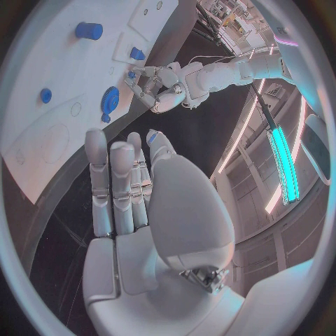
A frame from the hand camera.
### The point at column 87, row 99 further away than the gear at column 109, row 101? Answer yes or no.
No.

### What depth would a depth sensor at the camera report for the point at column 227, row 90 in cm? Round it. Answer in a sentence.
Its depth is about 74 centimetres.

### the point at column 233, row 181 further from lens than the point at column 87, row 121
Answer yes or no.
Yes.

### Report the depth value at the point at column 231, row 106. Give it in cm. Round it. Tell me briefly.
Maybe 81 centimetres.

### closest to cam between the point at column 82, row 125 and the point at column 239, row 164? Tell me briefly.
Looks like the point at column 82, row 125.

